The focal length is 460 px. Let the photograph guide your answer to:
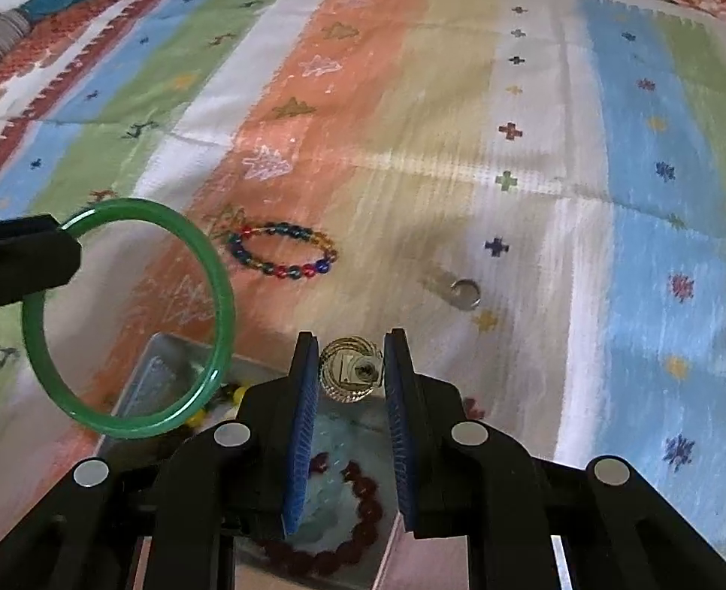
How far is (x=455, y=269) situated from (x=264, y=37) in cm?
35.2

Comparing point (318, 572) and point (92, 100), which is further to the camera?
point (92, 100)

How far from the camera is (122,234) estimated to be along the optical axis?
1.078ft

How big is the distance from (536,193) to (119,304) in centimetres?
31.1

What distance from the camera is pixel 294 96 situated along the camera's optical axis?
0.396 m

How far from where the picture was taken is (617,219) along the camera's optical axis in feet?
0.984

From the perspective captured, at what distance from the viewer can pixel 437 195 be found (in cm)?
32.7

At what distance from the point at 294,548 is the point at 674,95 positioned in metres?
0.514

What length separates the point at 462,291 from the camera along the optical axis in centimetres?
28.8

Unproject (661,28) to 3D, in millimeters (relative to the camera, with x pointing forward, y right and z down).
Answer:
(435, 397, -333)

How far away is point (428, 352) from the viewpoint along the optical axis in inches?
10.75

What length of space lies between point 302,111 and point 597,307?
29.2 cm

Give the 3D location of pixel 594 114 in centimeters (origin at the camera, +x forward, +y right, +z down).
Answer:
(35.5, 21.0, -15.6)

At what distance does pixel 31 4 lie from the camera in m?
0.590

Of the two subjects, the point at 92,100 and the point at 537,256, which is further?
the point at 92,100

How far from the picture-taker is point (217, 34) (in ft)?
1.527

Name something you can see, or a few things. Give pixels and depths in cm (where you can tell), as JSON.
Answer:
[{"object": "dark red bead bracelet", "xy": [361, 532]}, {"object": "small silvery ring", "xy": [464, 292]}, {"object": "small gold ring", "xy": [352, 364]}, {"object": "metal tray", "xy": [167, 369], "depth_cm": 22.8}]

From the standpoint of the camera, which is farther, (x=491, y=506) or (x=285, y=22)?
(x=285, y=22)
